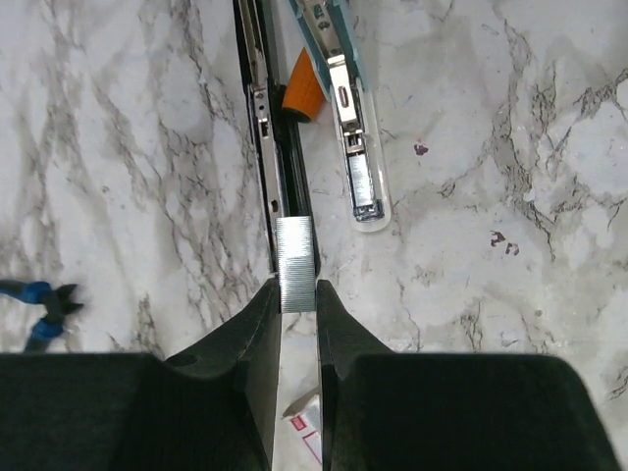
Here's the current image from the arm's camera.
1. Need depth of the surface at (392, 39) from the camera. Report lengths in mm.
271 millimeters.
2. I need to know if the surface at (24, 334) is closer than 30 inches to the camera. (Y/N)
Y.
